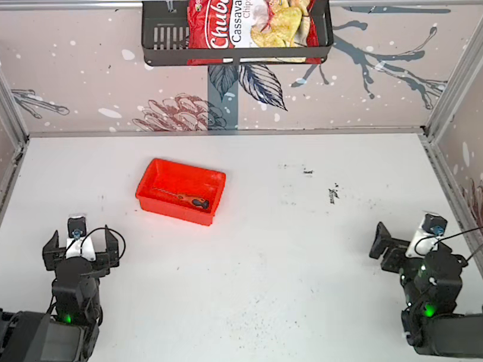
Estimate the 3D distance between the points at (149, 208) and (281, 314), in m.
0.392
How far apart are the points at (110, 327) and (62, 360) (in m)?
0.279
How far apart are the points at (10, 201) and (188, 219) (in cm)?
45.8
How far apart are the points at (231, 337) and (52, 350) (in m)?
0.403
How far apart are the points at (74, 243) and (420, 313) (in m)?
0.599
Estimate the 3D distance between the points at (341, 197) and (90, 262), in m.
0.633
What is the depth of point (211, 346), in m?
0.860
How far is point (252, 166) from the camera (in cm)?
115.4
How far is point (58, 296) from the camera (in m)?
0.674
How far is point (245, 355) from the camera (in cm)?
85.0
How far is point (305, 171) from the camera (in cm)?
114.7
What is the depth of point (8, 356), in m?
0.465
